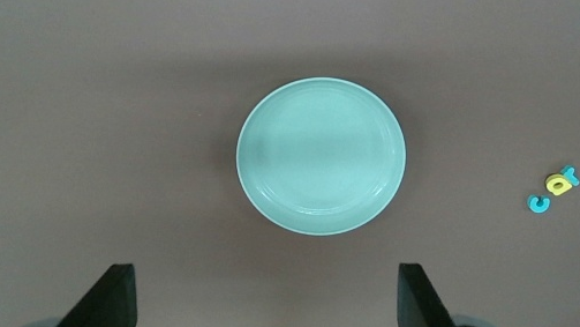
The green plate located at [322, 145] on the left side of the tool? Write 1 for yes and 0 for no.
Answer: 0
If the end effector travels 50 cm straight along where it's pointed, does it stop short of the green plate? Write 1 for yes and 0 for no.
Answer: 0
